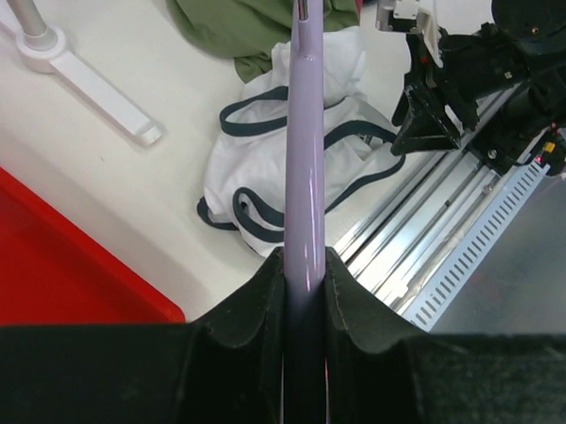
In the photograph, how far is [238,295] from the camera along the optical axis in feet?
0.315

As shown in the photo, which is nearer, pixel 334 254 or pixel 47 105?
pixel 334 254

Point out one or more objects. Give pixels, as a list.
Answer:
- lavender plastic hanger (304, 182)

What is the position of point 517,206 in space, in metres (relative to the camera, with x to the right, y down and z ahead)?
(0.343, -0.009, 0.550)

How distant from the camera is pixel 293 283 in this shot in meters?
0.111

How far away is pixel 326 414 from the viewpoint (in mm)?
103

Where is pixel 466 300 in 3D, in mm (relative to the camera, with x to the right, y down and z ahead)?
(241, 116, 500)

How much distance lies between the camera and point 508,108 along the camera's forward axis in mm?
560

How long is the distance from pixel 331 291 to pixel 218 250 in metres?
0.386

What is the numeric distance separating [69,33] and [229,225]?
336 mm

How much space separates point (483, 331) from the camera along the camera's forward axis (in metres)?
0.491

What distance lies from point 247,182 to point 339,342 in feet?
1.283

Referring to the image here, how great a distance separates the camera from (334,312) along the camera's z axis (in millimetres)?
85

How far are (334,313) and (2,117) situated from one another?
21.17 inches

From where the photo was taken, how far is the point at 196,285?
45.8 cm

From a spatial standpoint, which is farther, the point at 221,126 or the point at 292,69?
the point at 221,126

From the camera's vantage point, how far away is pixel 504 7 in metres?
0.260

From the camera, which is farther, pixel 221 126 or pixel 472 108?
pixel 221 126
